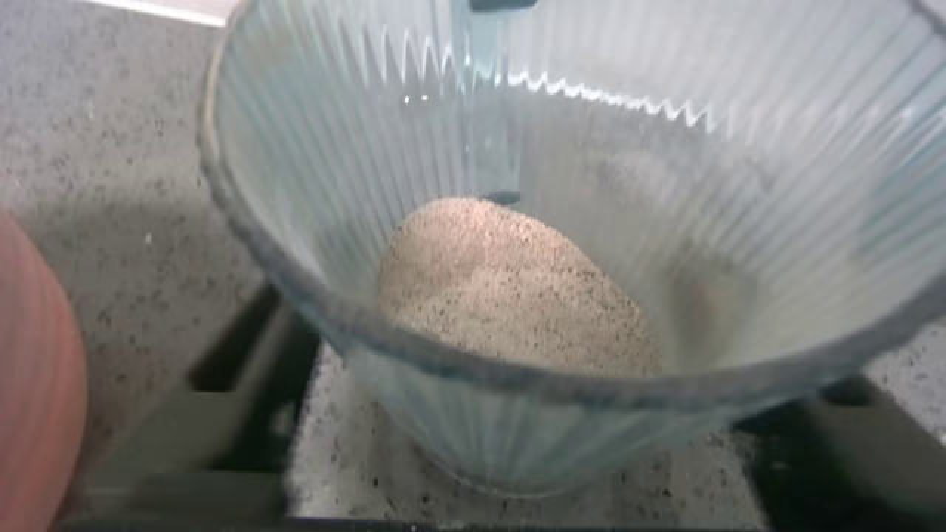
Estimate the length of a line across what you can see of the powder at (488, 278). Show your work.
Physical size ≈ 8.2 cm
Endpoints: (386, 249), (646, 324)
Size in pixels = √((646 − 386)² + (324 − 249)²) = 271 px
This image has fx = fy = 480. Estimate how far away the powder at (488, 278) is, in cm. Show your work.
Distance from the camera = focal length × physical size ÷ size in pixels = 480 × 8.2 ÷ 271 = 14.5 cm
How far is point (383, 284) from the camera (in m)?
0.148
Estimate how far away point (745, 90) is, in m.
0.103
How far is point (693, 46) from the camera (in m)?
0.109
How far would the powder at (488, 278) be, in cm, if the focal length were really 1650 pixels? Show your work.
Distance from the camera = focal length × physical size ÷ size in pixels = 1650 × 8.2 ÷ 271 = 49.9 cm
